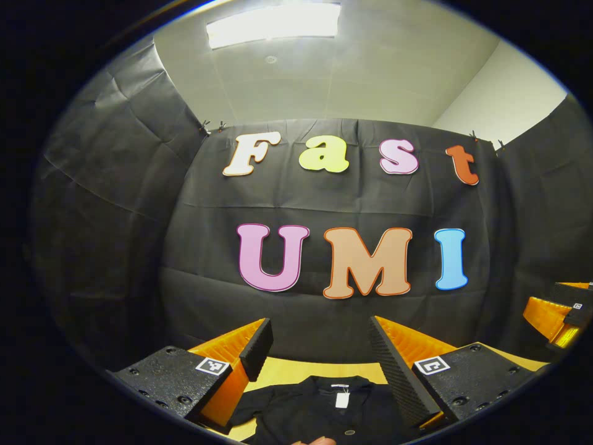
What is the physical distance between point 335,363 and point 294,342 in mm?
185

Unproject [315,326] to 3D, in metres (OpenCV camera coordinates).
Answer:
(0.058, 0.421, 0.606)

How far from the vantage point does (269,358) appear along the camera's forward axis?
1.893 feet

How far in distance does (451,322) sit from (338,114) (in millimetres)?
2269

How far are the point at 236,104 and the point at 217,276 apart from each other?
210.8 centimetres

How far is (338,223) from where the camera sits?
70.1cm

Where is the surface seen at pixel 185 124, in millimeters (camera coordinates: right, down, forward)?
(-619, -585, 800)

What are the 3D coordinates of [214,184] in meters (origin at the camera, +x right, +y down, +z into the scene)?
(-0.406, -0.209, 0.888)

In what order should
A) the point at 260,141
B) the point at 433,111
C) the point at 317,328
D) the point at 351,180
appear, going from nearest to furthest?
the point at 317,328
the point at 351,180
the point at 260,141
the point at 433,111

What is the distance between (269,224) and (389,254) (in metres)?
0.473

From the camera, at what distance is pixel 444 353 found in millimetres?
58

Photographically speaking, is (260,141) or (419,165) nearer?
(419,165)

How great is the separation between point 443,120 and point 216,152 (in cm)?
221.6

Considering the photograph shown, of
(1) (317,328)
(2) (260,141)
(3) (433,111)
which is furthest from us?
(3) (433,111)

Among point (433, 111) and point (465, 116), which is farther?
point (433, 111)

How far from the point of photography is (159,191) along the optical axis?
732 millimetres

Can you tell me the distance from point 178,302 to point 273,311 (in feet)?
1.518

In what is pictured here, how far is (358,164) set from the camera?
762 millimetres

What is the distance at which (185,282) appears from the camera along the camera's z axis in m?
0.738

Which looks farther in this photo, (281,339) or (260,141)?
(260,141)

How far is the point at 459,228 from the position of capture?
57.5cm

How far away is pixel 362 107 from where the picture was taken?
5.492 feet

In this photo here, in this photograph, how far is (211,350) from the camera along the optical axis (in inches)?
3.31
